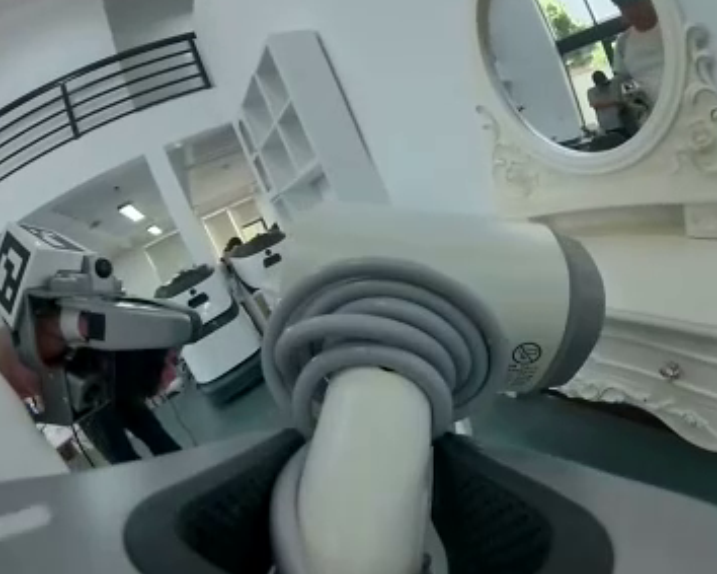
does the barrel near (x=505, y=278) sit closer to the lens than point (x=179, y=69) does
Reply YES or NO. YES.
does the handle near (x=353, y=469) sit closer to the lens than point (x=515, y=309) does
Reply YES or NO. YES.
does point (x=553, y=372) sit closer to the lens than point (x=588, y=59) does
Reply YES or NO. YES.
does point (x=355, y=390) sit closer to the lens than point (x=183, y=303) does
Reply YES or NO. YES.
Say the depth of point (x=195, y=122). (Unit: centimeters) Roughly 294.7 cm.
How much distance lies between the handle near (x=353, y=469) and the barrel near (x=505, y=278), point to point, in centimeters? Roughly 7.6 cm.
